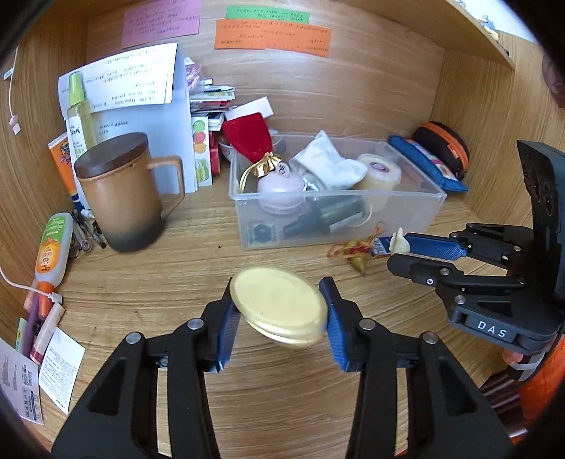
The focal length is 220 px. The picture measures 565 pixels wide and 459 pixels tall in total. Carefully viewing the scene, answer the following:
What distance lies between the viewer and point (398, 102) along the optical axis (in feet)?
1.284

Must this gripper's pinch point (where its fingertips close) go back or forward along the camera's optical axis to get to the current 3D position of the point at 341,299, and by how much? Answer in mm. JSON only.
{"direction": "back", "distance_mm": 36}

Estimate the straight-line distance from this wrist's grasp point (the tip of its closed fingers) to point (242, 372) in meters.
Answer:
0.080

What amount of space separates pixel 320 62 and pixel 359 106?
130 mm

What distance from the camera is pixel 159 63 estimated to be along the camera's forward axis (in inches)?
5.68

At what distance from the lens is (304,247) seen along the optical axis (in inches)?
9.45

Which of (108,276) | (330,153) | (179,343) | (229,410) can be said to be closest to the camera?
(179,343)

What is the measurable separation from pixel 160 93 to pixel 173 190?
156 millimetres

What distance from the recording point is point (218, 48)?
0.260 meters

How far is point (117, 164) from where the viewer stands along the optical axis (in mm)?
142

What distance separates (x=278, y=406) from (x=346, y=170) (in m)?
0.257

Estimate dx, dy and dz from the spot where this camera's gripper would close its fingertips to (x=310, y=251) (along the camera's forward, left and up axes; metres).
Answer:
(0.105, -0.031, 0.010)

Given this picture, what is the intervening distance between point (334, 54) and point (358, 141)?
190mm

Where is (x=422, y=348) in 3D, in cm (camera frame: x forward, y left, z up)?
(5.8, -5.0, -4.3)

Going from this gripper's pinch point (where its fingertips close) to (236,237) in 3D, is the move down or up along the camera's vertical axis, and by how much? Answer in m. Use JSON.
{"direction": "up", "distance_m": 0.025}

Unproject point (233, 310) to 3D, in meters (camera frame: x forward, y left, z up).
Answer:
(0.096, 0.023, -0.038)

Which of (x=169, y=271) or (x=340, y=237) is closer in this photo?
(x=169, y=271)

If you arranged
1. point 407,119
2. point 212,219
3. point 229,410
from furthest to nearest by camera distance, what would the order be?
point 407,119
point 212,219
point 229,410

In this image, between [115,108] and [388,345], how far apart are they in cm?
35.2

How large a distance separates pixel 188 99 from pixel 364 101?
35.4 centimetres

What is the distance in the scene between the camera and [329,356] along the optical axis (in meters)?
0.151

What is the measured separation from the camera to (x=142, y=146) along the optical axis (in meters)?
0.163

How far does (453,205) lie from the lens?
35.7 centimetres

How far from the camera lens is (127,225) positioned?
18.1 centimetres

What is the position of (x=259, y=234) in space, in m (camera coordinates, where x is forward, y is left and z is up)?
(0.216, 0.024, -0.006)

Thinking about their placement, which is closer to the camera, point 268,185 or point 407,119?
point 268,185

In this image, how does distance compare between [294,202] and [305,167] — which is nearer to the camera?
[294,202]
